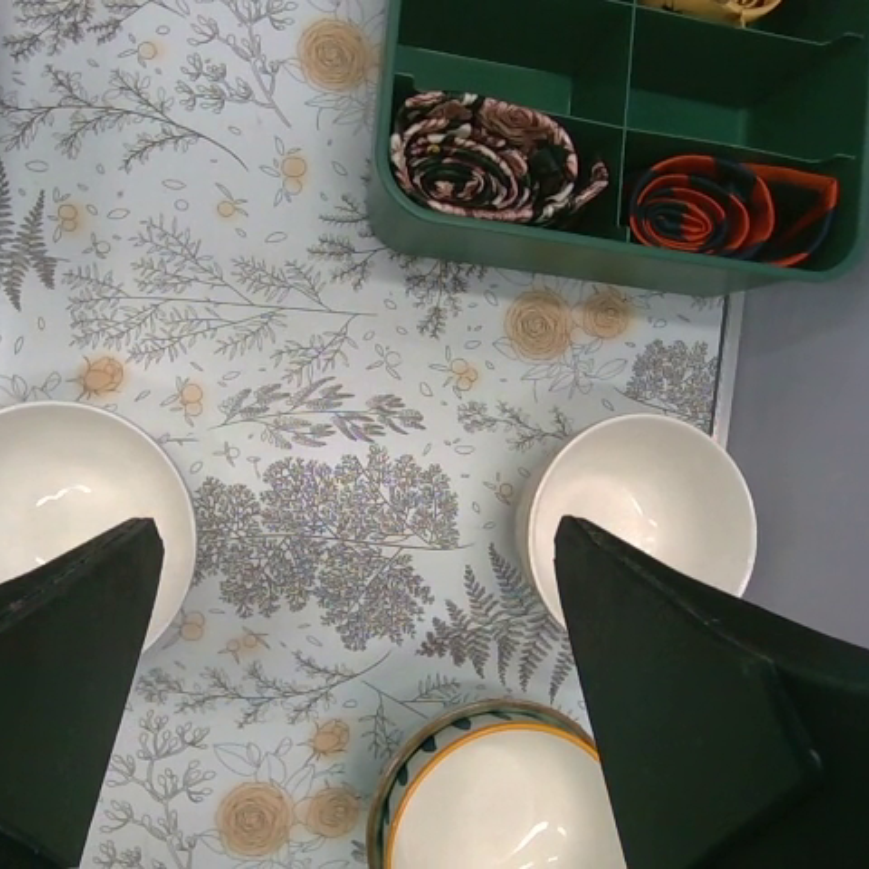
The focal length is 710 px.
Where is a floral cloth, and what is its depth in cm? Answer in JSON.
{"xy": [697, 203], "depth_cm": 36.4}
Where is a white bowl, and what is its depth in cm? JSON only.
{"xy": [38, 478], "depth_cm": 34.0}
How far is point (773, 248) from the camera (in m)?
0.353
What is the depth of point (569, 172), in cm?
32.7
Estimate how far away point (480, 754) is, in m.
0.323
